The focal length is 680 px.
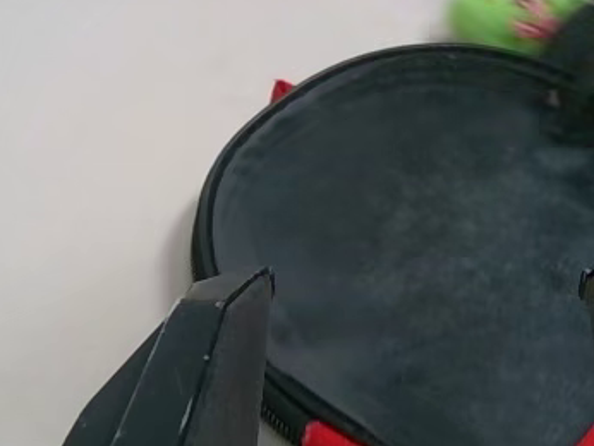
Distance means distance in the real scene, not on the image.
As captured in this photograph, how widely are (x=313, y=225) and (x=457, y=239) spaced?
4.7cm

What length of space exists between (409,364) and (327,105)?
11.7 centimetres

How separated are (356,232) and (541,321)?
0.211 feet

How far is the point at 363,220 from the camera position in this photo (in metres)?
0.22

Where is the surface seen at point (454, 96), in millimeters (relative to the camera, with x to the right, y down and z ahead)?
(62, -49, 261)

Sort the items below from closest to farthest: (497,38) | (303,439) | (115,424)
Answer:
1. (115,424)
2. (303,439)
3. (497,38)

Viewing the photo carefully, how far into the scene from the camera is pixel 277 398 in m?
0.17

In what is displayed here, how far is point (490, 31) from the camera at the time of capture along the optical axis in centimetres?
27.6

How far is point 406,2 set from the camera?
34.2cm

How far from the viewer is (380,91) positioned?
0.27 metres

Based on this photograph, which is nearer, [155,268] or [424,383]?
[424,383]

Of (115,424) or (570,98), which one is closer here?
(115,424)

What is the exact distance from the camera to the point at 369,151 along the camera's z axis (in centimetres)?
24.5

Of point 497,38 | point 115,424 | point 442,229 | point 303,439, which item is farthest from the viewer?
point 497,38

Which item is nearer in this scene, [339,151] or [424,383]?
[424,383]

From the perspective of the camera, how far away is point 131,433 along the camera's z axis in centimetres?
6.6

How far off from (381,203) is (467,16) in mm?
110

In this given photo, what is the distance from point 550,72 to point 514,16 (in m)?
0.03

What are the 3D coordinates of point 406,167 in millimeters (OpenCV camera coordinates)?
(39, -20, 239)

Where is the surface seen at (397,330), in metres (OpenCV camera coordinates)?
(0.029, 0.030, 0.189)

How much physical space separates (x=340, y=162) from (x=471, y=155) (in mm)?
47

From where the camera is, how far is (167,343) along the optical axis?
7.5 centimetres

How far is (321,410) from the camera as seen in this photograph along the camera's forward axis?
166 mm
